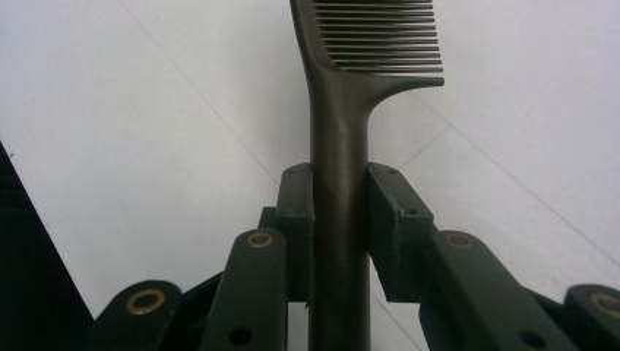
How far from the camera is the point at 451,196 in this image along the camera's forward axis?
159 mm

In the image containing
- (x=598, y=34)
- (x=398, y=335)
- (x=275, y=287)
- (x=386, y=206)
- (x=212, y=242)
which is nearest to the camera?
(x=275, y=287)

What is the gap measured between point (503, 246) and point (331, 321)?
0.109 metres

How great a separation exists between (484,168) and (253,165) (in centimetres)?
12.1

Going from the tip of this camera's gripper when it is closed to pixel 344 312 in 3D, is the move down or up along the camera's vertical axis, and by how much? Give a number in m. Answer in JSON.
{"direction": "down", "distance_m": 0.030}

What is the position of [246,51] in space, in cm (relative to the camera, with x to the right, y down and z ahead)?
(-4.0, -7.8, 20.0)

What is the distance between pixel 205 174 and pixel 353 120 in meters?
0.111

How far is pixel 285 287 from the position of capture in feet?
0.195

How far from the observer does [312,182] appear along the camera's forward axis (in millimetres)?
85

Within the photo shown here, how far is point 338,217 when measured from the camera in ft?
0.281

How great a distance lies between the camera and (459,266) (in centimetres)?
6.1

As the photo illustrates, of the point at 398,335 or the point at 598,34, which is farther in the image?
the point at 598,34

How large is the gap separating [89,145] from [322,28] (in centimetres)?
16.3

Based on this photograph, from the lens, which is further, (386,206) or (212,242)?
(212,242)

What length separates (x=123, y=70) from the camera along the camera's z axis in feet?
0.660

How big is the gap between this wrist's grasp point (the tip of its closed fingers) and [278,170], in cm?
6.4

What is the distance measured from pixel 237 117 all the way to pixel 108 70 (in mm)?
95

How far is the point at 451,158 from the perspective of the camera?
0.166 meters

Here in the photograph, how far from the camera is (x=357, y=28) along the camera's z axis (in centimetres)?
9.0

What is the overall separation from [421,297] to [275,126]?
0.129m

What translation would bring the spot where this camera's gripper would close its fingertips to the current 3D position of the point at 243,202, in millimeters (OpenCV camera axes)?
(-43, 8, 53)

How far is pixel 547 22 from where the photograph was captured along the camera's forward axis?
0.634 ft

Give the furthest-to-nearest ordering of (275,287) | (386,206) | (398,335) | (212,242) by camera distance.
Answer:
(212,242), (398,335), (386,206), (275,287)

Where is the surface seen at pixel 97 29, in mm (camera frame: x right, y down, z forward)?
(-145, -99, 215)

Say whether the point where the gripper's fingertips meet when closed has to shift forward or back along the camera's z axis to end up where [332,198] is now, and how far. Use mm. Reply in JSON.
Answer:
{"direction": "back", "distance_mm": 27}

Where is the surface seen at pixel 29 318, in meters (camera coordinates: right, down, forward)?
(-0.136, 0.070, 0.154)

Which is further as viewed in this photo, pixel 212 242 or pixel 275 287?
pixel 212 242
